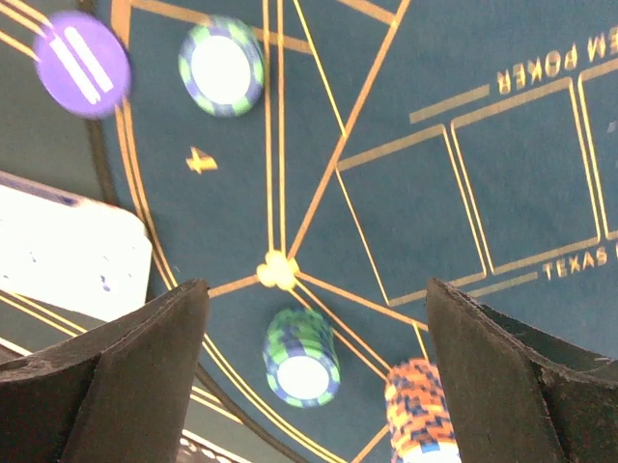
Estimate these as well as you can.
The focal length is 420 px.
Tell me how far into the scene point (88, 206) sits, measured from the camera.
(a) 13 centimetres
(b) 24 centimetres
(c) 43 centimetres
b

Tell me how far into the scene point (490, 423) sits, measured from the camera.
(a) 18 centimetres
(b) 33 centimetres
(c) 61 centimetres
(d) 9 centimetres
d

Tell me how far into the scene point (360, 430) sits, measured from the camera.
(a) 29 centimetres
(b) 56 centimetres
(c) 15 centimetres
a

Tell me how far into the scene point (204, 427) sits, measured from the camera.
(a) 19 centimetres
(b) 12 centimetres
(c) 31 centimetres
c

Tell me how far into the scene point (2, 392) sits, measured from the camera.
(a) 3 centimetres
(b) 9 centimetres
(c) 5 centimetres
c

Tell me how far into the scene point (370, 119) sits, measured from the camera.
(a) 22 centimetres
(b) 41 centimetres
a

